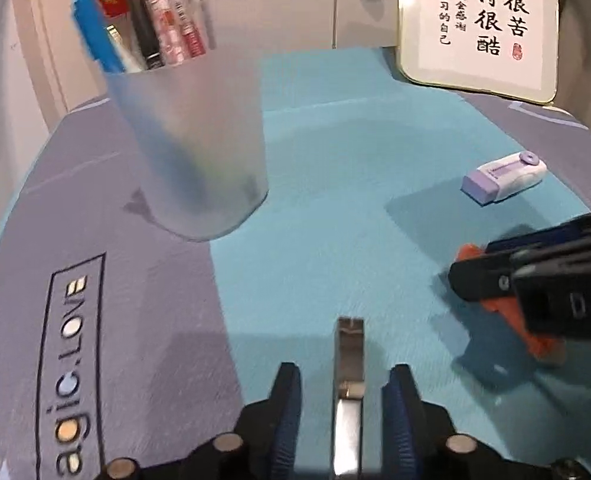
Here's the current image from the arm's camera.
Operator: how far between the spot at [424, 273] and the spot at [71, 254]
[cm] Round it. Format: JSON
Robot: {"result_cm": 20}
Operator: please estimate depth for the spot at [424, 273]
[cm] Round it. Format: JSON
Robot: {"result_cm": 16}
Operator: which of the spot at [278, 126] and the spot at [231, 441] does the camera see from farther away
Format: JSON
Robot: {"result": "spot at [278, 126]"}
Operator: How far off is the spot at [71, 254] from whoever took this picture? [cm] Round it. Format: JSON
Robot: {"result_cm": 19}
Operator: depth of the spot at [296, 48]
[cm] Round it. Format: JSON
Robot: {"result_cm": 61}
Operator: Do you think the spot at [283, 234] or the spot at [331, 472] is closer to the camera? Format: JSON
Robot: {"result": "spot at [331, 472]"}
